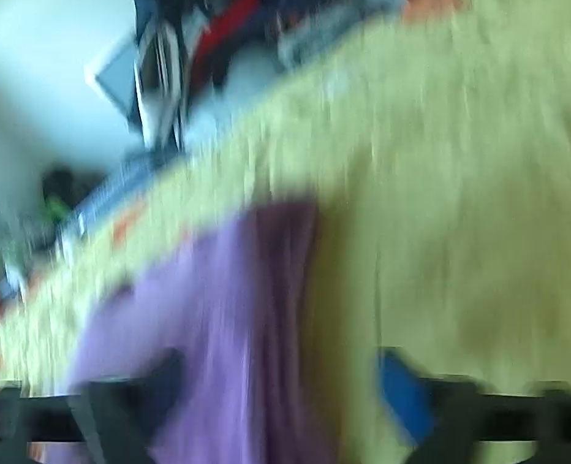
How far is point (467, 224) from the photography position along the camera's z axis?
8.33 inches

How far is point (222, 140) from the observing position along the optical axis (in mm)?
709

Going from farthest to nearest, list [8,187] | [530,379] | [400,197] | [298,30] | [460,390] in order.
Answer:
[8,187] → [298,30] → [400,197] → [530,379] → [460,390]

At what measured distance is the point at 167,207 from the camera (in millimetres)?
638

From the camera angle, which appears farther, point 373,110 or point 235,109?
point 235,109

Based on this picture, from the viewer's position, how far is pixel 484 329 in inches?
6.47

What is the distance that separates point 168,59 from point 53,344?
161.9cm

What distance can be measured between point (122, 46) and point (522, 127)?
2.659m

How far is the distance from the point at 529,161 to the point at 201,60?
1.967m

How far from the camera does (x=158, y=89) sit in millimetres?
1877

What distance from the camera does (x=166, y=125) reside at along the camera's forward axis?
2139 mm

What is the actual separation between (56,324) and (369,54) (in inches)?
23.41

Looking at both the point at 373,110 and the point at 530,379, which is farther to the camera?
the point at 373,110

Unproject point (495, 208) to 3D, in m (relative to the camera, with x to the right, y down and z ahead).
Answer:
(0.101, -0.012, 0.204)

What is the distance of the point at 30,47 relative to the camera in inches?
97.54

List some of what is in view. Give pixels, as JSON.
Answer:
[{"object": "cloth", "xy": [225, 317]}]

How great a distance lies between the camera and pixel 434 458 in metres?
0.063

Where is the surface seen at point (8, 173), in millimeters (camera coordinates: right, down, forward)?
(-1950, -432, 2802)
